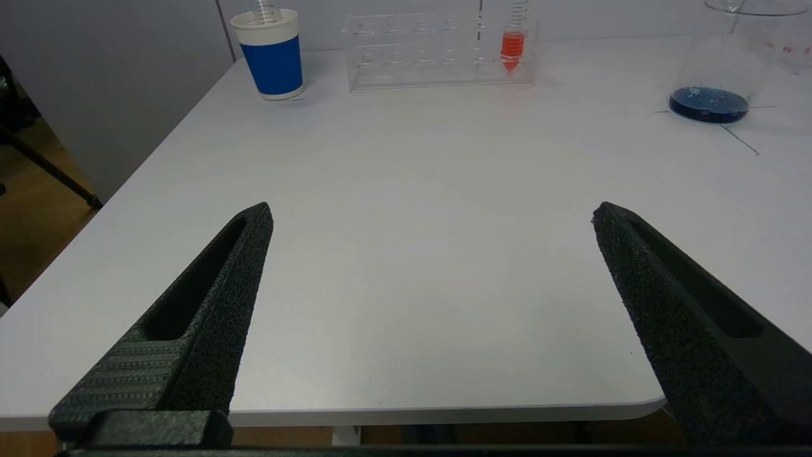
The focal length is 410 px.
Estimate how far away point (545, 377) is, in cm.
22.4
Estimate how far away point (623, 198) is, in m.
0.339
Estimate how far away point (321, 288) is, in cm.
28.4
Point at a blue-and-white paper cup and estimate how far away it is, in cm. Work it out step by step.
Pixel: (269, 40)
Endpoints: (245, 58), (300, 52)
Size in the image = sqrt((300 - 245)**2 + (58 - 52)**2) = 55 px
Actual size ~ 6.7 cm
Distance = focal length * actual size / size in the image = 410 * 6.7 / 55 = 49.9 cm
